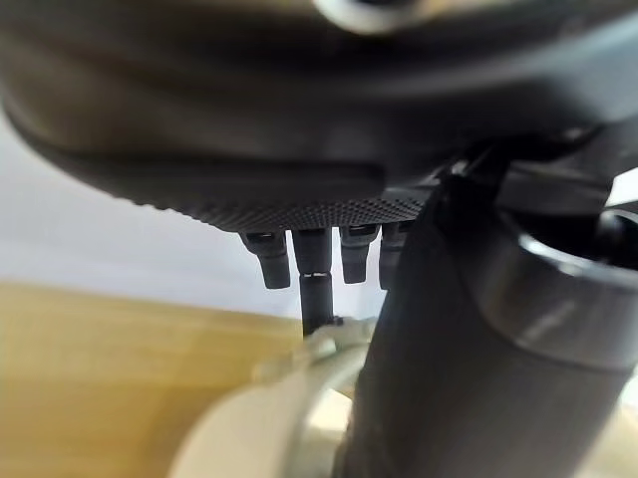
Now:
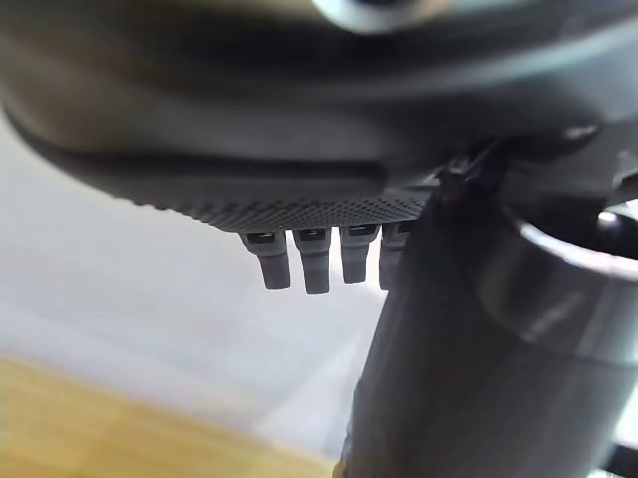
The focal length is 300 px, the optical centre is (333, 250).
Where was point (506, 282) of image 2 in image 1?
on the gripper
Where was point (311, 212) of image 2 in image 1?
on the gripper
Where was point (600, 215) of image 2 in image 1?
moved
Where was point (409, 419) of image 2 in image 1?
on the gripper
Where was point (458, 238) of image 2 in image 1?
on the gripper
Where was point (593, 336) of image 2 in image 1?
moved
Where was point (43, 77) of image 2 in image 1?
on the gripper
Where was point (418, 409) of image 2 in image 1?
on the gripper
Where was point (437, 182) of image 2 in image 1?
on the gripper
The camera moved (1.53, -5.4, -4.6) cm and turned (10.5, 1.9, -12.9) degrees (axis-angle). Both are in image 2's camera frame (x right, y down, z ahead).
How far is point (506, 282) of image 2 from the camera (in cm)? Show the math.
In image 1: it moves with the camera, so can't triangulate
Depth ≈ 5.2 cm
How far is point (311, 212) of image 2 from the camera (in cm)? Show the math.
In image 1: it moves with the camera, so can't triangulate
Depth ≈ 8.4 cm
